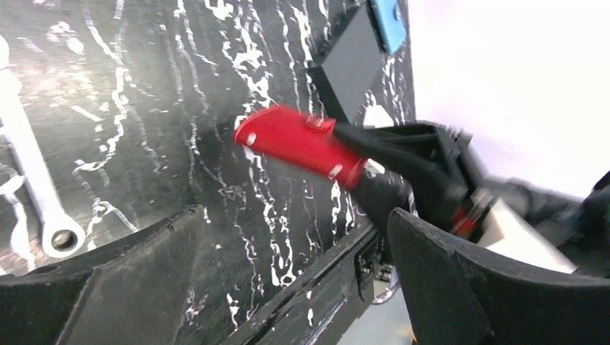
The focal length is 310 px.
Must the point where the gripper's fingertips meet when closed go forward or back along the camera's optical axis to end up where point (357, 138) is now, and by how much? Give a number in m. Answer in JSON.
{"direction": "forward", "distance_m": 0.092}

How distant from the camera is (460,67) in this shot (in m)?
0.668

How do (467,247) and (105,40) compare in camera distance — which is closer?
(467,247)

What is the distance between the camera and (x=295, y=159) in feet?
0.820

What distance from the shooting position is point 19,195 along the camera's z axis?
0.612 ft

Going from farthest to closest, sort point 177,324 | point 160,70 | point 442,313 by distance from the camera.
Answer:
point 160,70 > point 177,324 > point 442,313

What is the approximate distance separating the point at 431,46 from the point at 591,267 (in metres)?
0.631

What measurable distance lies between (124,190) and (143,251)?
0.540 ft

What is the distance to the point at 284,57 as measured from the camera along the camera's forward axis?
1.206ft

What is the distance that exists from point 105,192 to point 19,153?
55 mm

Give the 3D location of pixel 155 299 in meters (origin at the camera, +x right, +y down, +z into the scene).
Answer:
(-0.047, 0.041, 0.101)

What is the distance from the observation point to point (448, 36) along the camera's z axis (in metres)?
0.664

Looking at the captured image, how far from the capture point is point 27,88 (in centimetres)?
18.8

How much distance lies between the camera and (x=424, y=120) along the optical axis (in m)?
0.748

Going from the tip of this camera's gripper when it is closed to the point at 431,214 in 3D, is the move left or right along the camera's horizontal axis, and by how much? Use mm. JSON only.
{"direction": "right", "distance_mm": 82}

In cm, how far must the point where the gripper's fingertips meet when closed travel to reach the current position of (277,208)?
22.1

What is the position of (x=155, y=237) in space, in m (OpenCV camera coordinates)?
(-0.048, 0.020, 0.102)

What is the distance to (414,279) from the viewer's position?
116mm

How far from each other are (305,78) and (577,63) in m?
0.523

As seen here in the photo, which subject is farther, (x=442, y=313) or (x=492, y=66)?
(x=492, y=66)

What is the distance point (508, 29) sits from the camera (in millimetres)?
599

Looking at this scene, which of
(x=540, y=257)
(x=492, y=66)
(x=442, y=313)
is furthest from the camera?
(x=492, y=66)

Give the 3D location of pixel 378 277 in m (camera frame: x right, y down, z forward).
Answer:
(0.150, 0.192, 0.585)

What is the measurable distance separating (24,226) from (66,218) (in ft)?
0.070

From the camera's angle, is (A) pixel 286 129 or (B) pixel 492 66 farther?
(B) pixel 492 66

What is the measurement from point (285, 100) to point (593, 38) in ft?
1.865

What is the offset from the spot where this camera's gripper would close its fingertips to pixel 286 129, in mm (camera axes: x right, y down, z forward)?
(-8, -56, 111)
